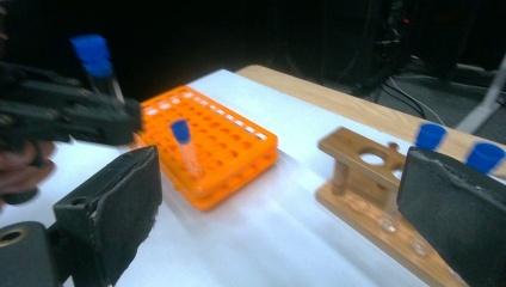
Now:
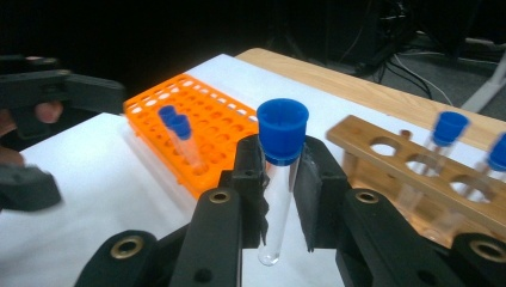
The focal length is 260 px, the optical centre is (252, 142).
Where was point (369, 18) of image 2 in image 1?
[365, 41]
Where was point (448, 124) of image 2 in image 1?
[427, 135]
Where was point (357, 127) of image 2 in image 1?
[347, 137]
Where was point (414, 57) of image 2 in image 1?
[409, 81]
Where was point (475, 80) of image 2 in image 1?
[467, 104]
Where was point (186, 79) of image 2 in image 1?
[187, 91]
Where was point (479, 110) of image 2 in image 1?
[472, 132]
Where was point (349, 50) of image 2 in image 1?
[345, 71]
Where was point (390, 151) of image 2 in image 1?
[379, 161]
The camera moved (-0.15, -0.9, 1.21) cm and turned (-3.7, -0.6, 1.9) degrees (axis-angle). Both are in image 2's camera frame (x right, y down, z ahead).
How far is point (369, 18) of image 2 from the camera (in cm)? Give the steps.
In image 1: (365, 41)
Lens distortion: small
Without the rotation = (365, 41) rotated by (3.7, 0.6, -1.9) degrees = (368, 17)
Parallax in x = 368 - 369 = -1 px, too small to triangulate
Estimated depth ≈ 135.6 cm
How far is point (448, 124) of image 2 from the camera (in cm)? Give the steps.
In image 1: (427, 135)
Lens distortion: small
Without the rotation = (427, 135) rotated by (3.7, 0.6, -1.9) degrees = (431, 112)
Parallax in x = 431 - 448 = -17 px
Pixels from centre = 431 - 252 = 179 px
Depth = (focal length * move right - pixels from centre * move ahead) / parallax = (260 * (-0.15) - 179 * 1.21) / (-17) = (-39 - 216.59) / (-17) = -255.59 / (-17) = 15.0 cm
